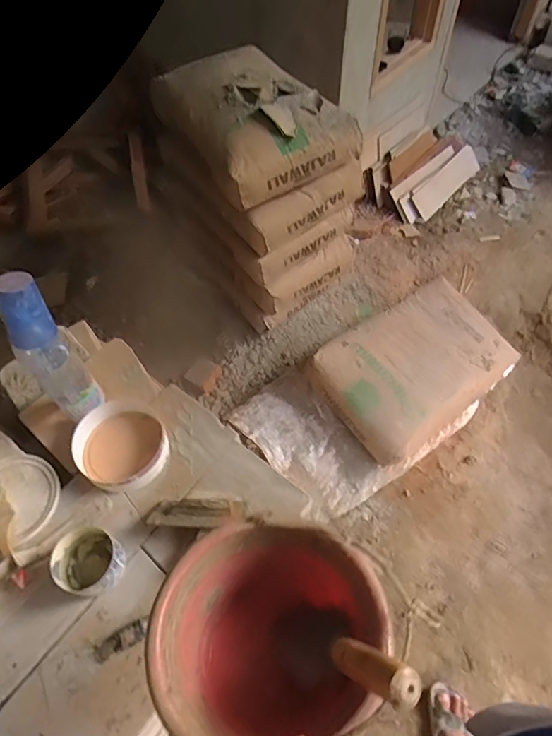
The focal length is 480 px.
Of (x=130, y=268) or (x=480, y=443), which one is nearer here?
(x=480, y=443)

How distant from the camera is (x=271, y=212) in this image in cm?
128.0

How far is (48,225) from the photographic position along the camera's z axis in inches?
91.41

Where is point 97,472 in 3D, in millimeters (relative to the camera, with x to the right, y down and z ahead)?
(-362, 211, 970)

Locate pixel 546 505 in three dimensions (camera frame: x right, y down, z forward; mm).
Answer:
(805, 409, 1424)

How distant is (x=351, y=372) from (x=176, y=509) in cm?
66.6

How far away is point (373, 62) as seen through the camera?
79.63 inches

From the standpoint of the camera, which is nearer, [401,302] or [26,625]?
[26,625]

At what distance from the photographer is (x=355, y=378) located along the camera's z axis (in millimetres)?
1351

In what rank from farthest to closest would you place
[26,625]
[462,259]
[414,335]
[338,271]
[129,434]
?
1. [462,259]
2. [338,271]
3. [414,335]
4. [129,434]
5. [26,625]

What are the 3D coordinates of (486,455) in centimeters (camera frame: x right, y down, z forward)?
(67.0, 27.7, 152.0)

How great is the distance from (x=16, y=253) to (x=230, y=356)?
1.330m

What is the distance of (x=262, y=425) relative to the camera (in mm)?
1463

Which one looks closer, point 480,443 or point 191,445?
point 191,445

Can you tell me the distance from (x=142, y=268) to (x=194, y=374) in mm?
617

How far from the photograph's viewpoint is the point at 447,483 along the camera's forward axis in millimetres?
1474

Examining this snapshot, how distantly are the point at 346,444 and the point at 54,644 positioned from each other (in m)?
0.862

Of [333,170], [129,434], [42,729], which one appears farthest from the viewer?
[333,170]

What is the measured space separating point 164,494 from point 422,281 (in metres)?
1.552

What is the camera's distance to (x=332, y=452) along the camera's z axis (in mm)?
1390

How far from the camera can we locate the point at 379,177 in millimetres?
2318

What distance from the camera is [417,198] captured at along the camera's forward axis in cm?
248.2

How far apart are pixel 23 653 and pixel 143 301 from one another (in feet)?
4.469
